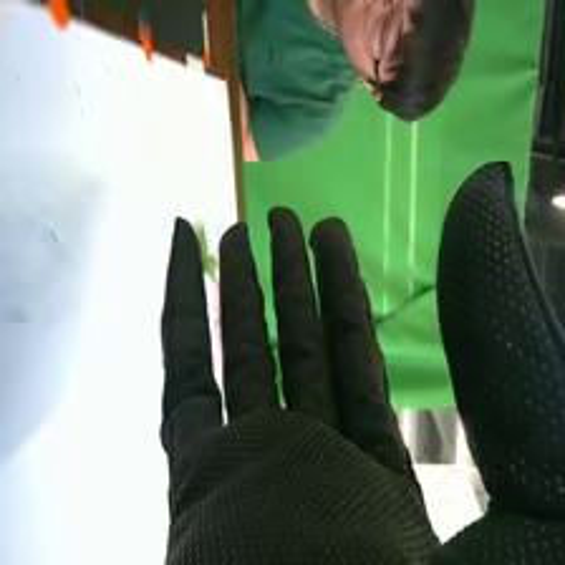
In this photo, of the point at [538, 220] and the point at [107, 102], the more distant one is the point at [538, 220].
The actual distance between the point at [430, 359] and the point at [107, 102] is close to 1.6 m.
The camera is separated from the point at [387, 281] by 1.5 m.
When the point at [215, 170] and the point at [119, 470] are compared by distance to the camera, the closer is the point at [119, 470].
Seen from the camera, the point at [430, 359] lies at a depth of 1.5 m.
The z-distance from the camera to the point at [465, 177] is 1.3 m.
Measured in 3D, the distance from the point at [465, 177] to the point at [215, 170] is 1.3 m.
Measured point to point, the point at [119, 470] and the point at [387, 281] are 1.4 m apart.
